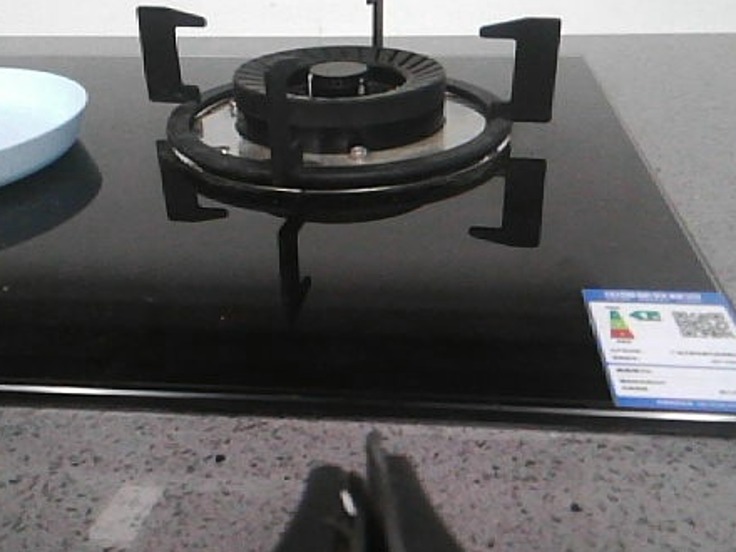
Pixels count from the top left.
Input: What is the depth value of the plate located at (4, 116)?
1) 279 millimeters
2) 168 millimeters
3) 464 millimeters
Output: 3
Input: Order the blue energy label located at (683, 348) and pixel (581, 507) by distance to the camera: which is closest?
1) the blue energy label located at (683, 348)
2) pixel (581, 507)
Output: 2
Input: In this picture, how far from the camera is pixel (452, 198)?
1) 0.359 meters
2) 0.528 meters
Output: 1
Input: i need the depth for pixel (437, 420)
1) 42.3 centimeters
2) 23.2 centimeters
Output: 2
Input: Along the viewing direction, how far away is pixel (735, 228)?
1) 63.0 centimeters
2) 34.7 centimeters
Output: 2
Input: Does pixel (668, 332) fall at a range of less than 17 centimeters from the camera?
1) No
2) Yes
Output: 1
